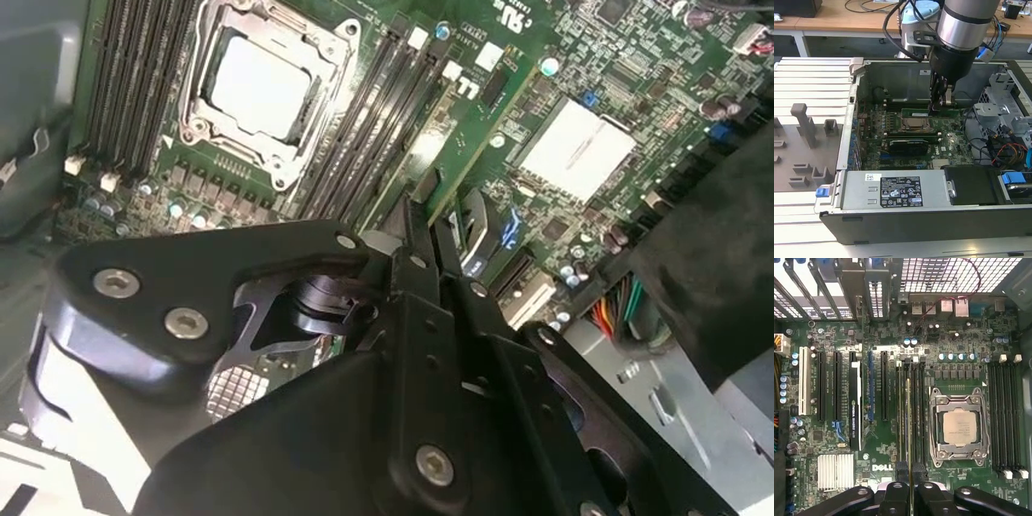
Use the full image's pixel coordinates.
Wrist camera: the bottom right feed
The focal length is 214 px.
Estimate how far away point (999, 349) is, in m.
0.290
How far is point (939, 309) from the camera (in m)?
0.267
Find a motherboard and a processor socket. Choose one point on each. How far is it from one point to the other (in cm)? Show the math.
Motherboard: pixel (886, 446), depth: about 27.6 cm
Processor socket: pixel (957, 427), depth: about 27.3 cm
Difference in the image plane: about 9.6 cm
Depth difference = 27.6 - 27.3 = 0.3 cm
Straight-line distance = sqrt(difference in the image plane^2 + depth difference^2) = sqrt(9.6^2 + 0.3^2) = 9.6 cm
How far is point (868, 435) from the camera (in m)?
0.276
